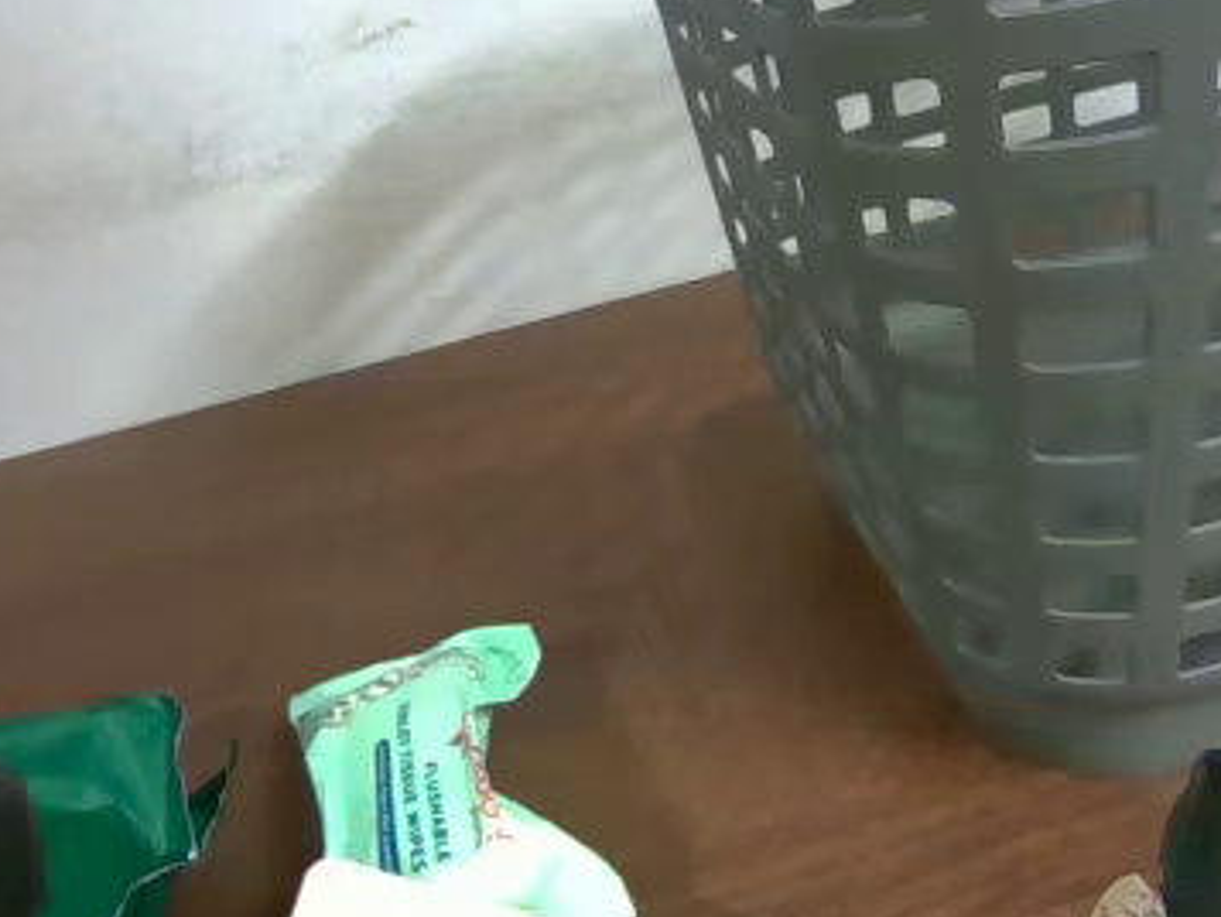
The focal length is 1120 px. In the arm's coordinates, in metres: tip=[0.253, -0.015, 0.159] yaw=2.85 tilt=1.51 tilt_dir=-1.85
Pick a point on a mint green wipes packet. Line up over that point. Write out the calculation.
Mint green wipes packet: pixel (398, 720)
Spot straight below the gripper: below the picture
Offset right in the picture ≈ -0.092 m
Offset up in the picture ≈ 0.158 m
Picture right, in the arm's axes = (cos(yaw), sin(yaw)) = (cos(2.85), sin(2.85)) = (-0.958, 0.287)
Picture up, in the arm's axes = (-sin(yaw), cos(yaw)) = (-0.287, -0.958)
Move = offset right × picture right + offset up × picture up = -0.092 × (-0.958, 0.287) + 0.158 × (-0.287, -0.958) = (0.043, -0.178) m
Target = tip + move = (0.253, -0.015) + (0.043, -0.178) = (0.296, -0.193) m
Length of the move = √(0.043² + (-0.178)²) = 0.183 m
Lined up before moving (within 0.02 m)? 0.183 ≥ 0.02, so no
